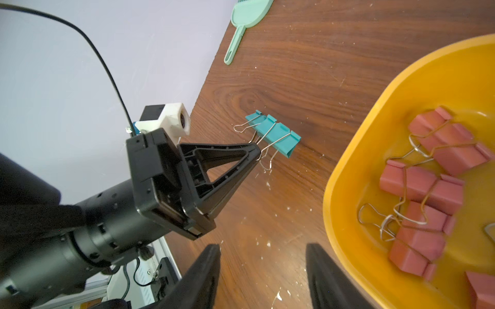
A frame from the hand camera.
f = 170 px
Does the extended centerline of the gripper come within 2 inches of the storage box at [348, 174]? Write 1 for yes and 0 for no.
0
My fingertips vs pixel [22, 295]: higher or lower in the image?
In the image, the fingertips appear higher than pixel [22, 295].
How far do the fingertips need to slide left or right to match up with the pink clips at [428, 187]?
From here, 5.7 inches to the right.
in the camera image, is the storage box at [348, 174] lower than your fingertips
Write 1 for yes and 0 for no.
0.
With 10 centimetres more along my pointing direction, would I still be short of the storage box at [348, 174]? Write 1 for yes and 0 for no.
0
